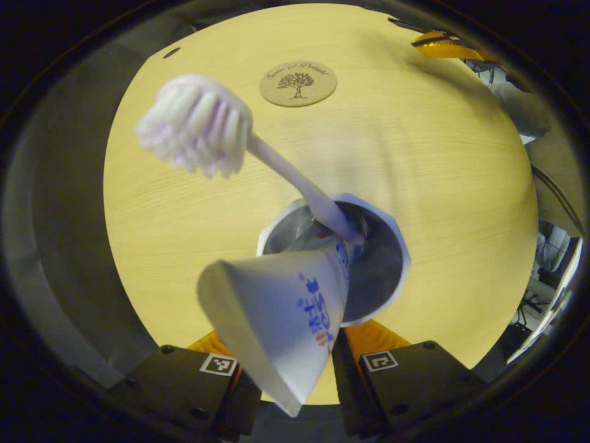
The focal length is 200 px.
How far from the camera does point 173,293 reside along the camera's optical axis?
0.951ft

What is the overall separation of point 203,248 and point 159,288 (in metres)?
0.17

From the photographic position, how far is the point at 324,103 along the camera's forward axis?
0.22 metres

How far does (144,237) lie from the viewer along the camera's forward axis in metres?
0.29

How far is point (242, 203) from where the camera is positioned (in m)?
0.25

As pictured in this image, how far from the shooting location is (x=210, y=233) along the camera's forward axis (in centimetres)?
25.9

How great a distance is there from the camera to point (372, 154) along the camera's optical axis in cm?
21.8

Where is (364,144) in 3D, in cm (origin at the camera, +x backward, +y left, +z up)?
(-21.8, -8.6, 10.9)

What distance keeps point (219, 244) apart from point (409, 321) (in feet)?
1.02

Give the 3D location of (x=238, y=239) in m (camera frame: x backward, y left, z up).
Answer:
(-0.254, 0.075, -0.027)

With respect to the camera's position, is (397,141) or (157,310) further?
(157,310)

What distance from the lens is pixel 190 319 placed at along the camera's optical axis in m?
0.28

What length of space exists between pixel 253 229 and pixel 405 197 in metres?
0.20

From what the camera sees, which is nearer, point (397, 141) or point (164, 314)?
point (397, 141)

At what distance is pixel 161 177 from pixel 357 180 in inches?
12.13

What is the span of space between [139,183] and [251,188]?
247mm

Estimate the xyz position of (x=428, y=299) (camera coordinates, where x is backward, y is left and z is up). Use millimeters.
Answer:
(-216, -194, -127)

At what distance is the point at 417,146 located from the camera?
20.5 cm

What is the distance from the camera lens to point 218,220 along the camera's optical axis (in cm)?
25.5

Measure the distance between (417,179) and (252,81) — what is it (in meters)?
0.29
